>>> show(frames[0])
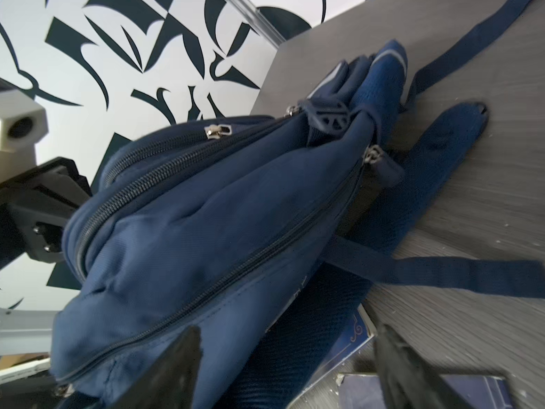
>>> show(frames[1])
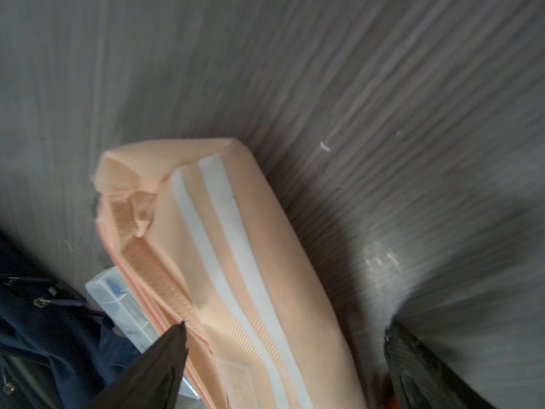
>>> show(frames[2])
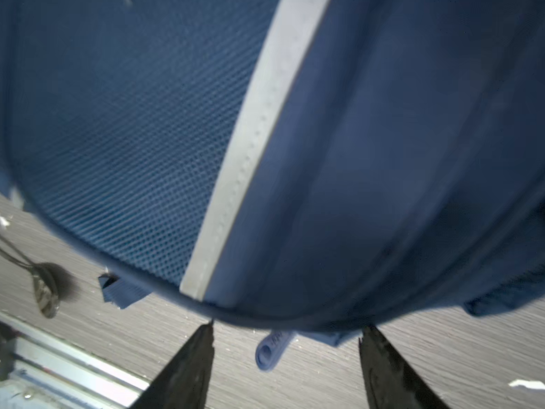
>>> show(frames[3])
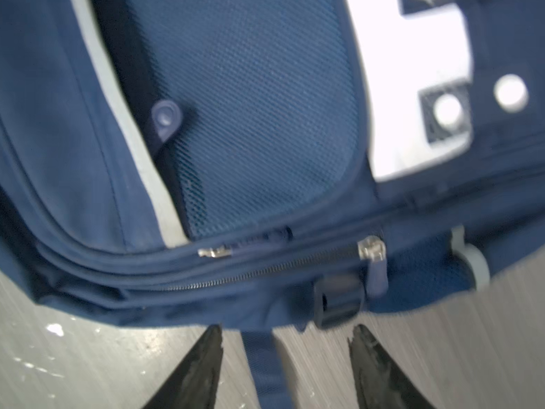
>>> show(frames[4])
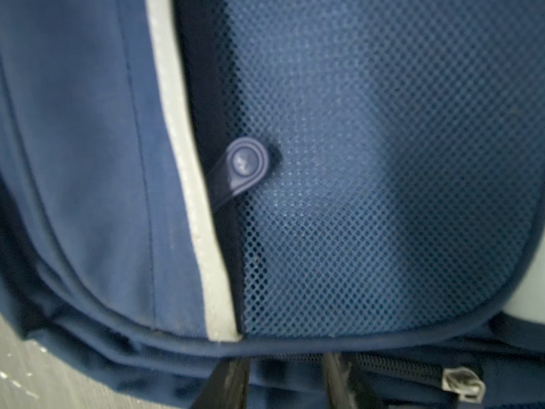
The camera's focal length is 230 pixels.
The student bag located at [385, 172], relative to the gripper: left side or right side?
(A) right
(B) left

A

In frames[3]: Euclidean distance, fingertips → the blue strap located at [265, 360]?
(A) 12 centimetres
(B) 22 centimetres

A

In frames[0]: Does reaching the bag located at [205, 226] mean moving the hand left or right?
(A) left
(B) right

A

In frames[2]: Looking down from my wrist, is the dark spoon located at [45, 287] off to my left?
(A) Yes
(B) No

A

